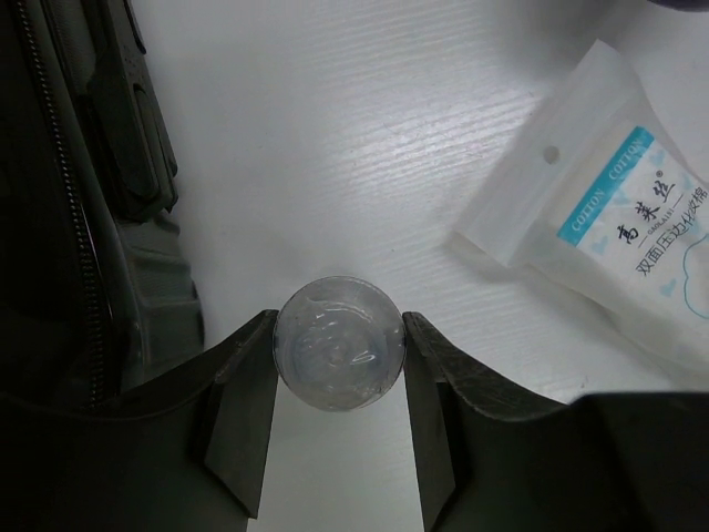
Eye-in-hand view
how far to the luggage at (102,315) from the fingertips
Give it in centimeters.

I estimate 7.2 centimeters.

